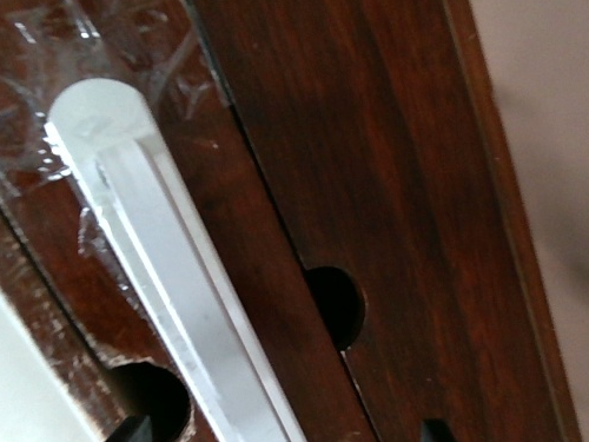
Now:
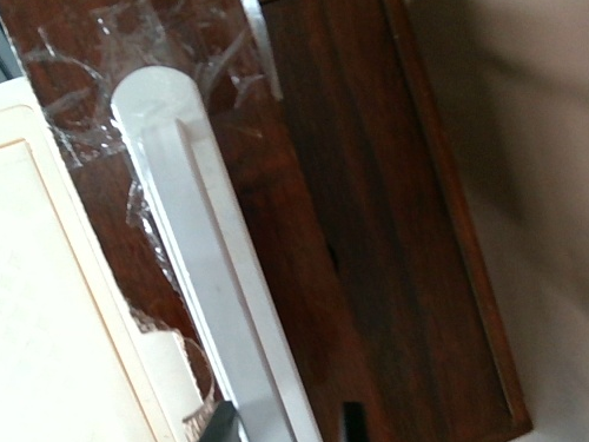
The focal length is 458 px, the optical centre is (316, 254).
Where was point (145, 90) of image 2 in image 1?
moved
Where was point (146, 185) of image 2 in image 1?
moved
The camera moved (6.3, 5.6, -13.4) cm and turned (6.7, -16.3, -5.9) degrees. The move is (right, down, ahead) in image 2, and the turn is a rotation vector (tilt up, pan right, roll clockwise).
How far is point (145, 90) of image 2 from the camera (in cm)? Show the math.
In image 1: it moved, so can't triangulate
Depth: about 14.2 cm
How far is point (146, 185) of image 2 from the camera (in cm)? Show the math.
In image 1: it moved, so can't triangulate
Depth: about 13.9 cm
